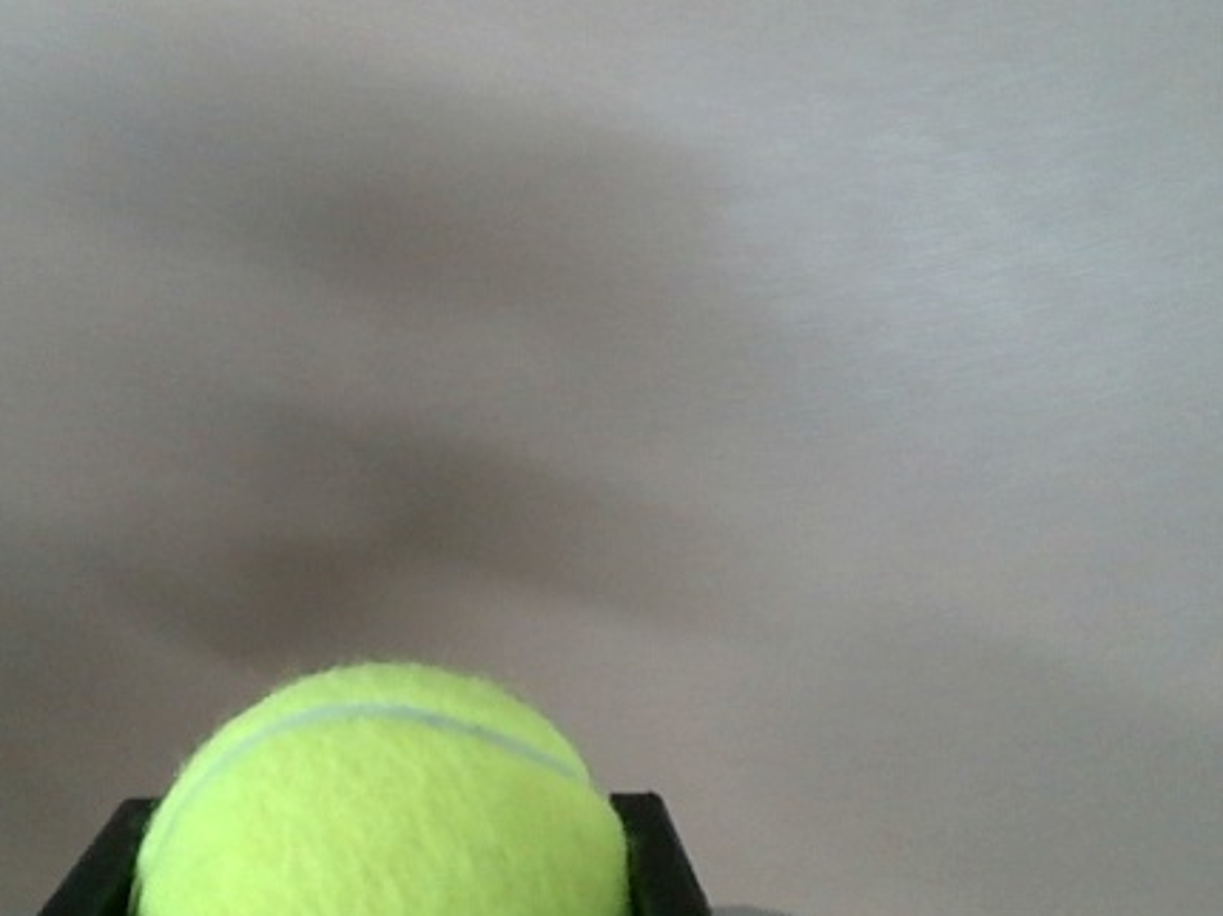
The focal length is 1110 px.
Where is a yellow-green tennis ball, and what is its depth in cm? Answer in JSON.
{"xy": [379, 911], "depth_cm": 11.1}
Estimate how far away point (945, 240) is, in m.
0.245
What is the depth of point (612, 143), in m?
0.254
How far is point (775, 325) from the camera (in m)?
0.256
